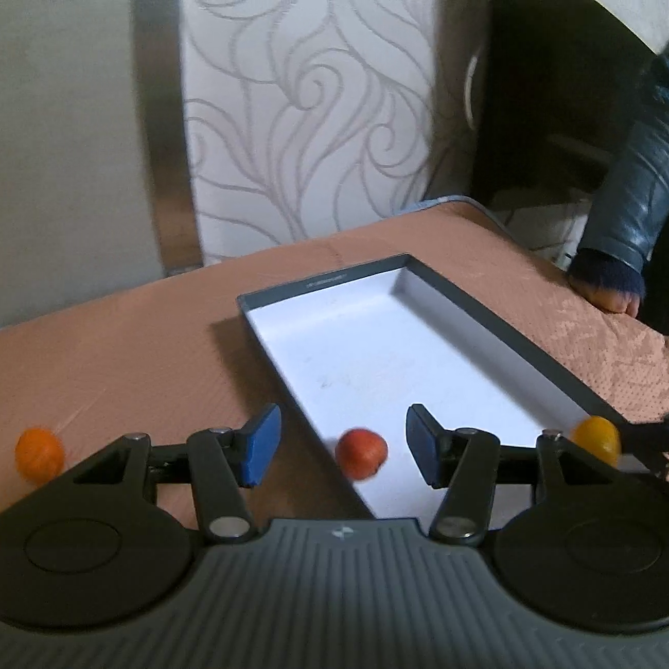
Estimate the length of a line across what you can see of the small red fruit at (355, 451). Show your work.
True span ≈ 2.8 cm
Edges: (339, 439), (379, 468)
Span in the image = √((379 − 339)² + (468 − 439)²) = 49 px
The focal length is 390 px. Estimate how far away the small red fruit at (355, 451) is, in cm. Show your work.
Distance from the camera = focal length × true span / span in the image = 390 × 2.8 / 49 = 22.3 cm
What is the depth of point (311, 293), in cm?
33.8
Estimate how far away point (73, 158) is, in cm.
33.6
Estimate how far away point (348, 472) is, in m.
0.203
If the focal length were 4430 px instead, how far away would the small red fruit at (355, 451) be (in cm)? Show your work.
Distance from the camera = focal length × true span / span in the image = 4430 × 2.8 / 49 = 253.1 cm
